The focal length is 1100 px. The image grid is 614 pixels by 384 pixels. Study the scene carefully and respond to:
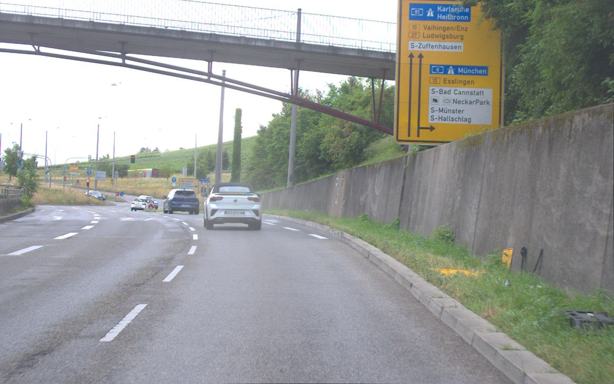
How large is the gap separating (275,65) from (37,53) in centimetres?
968

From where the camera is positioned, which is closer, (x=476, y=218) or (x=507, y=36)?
(x=476, y=218)

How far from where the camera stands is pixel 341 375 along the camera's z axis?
8646 millimetres

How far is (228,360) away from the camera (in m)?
9.28

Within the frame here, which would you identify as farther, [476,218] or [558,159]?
[476,218]

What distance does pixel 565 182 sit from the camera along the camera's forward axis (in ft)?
45.4

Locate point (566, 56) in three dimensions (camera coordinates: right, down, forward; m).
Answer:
(4.91, -2.46, 20.61)

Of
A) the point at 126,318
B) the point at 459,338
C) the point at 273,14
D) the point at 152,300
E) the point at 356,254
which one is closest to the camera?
the point at 459,338

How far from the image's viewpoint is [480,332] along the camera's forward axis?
10345 mm

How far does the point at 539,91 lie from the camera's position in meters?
23.5

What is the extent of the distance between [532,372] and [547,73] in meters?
16.1

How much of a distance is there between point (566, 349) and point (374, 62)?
3499 cm

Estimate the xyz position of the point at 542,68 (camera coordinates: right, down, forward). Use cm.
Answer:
(509, -254, 2350)

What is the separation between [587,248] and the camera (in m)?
12.4

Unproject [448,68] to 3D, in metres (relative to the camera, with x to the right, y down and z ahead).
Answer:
(3.58, -2.97, 27.38)

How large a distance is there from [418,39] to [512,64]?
2.43 meters

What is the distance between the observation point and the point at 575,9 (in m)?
19.5

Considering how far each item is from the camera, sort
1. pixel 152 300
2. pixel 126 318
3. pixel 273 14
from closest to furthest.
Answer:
pixel 126 318
pixel 152 300
pixel 273 14

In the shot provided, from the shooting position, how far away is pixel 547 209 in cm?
1461

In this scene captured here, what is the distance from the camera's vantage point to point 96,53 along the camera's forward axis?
42313mm

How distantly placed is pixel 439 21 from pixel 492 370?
63.9 feet

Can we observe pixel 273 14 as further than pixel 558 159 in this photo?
Yes

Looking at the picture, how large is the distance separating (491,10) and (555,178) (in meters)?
13.7
